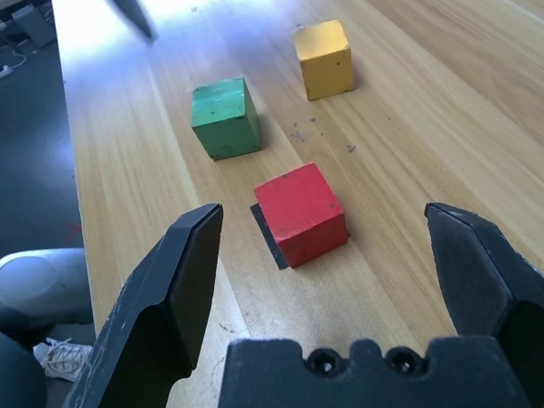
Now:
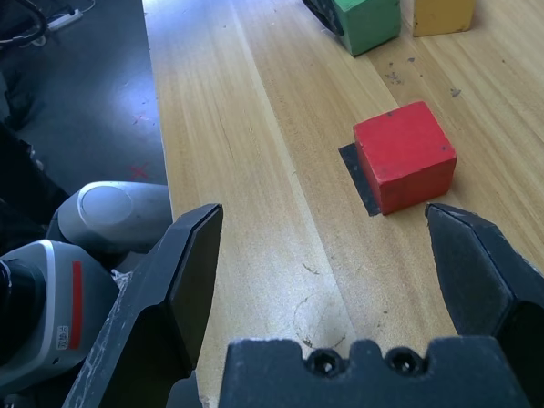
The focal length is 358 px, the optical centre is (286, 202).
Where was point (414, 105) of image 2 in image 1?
[306, 166]
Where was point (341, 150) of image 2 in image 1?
[252, 208]
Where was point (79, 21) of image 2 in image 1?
[9, 77]
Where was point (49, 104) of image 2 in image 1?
out of view
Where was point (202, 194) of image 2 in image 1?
[120, 260]
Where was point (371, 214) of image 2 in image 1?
[281, 268]
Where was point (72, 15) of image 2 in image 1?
[1, 70]
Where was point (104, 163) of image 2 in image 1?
[38, 222]
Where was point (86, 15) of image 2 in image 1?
[16, 72]
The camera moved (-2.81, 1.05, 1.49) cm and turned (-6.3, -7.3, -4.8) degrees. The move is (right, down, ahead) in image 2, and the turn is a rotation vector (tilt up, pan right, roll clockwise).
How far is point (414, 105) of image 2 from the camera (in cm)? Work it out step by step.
Match in image 1: (306, 166)
Lens distortion: small
With the camera's turn undone = (306, 166) rotated by (6.3, 7.3, 4.8) degrees = (358, 129)
Parallax in x = 358 − 414 = -56 px
Pixels from centre = 358 − 286 = 72 px
Depth = (focal length × move right − pixels from centre × move ahead) ÷ parallax = (358 × (-2.81) − 72 × 1.49) ÷ (-56) = (-1005.98 − 107.28) ÷ (-56) = -1113.26 ÷ (-56) = 19.9 cm
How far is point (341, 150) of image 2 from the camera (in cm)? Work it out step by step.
Match in image 1: (252, 208)
Lens distortion: small
With the camera's turn undone = (252, 208) rotated by (6.3, 7.3, 4.8) degrees = (299, 168)
Parallax in x = 299 − 341 = -42 px
Pixels from centre = 299 − 286 = 13 px
Depth = (focal length × move right − pixels from centre × move ahead) ÷ parallax = (358 × (-2.81) − 13 × 1.49) ÷ (-42) = (-1005.98 − 19.37) ÷ (-42) = -1025.35 ÷ (-42) = 24.4 cm
